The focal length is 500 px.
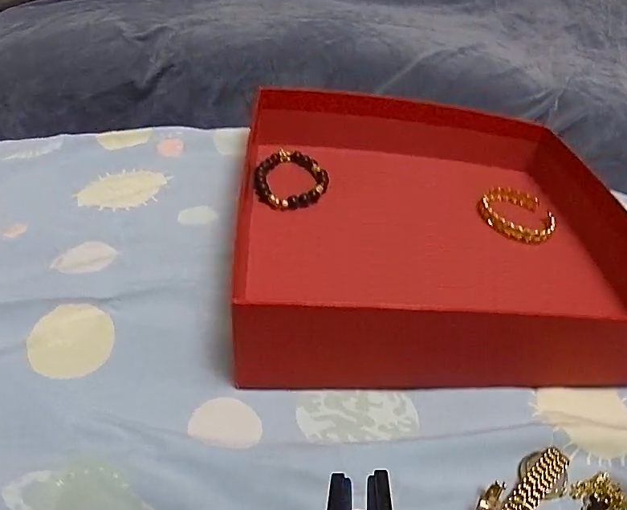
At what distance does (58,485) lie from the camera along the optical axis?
15.5 centimetres

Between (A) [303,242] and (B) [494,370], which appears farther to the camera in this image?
(A) [303,242]

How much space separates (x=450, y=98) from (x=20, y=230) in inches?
27.49

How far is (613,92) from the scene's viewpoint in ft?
2.747

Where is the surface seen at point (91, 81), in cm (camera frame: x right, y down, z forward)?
(-37.4, -30.9, 75.1)

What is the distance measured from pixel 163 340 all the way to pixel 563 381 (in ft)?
0.632

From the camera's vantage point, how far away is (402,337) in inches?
7.41

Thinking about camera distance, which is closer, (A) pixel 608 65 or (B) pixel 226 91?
(B) pixel 226 91

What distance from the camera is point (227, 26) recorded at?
0.771 m

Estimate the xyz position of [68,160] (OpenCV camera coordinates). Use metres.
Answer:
(-0.188, -0.081, 0.349)

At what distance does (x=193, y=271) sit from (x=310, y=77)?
60.2cm

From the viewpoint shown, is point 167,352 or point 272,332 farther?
point 167,352

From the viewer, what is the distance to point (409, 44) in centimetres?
79.0

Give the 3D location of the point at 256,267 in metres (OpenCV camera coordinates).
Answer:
(-0.030, 0.006, 0.267)

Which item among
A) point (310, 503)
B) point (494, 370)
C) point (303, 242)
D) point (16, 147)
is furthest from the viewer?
point (16, 147)

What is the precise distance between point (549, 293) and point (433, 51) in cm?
63.9

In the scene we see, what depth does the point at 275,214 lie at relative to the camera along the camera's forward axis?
1.016 ft

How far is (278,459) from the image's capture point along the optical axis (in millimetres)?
176

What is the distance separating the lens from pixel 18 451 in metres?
0.164

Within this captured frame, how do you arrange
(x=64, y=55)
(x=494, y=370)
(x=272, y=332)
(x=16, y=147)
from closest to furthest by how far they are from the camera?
(x=272, y=332) → (x=494, y=370) → (x=16, y=147) → (x=64, y=55)

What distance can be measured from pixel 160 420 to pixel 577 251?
292mm

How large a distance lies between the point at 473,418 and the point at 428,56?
0.723 m

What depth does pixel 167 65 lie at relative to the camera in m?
0.757
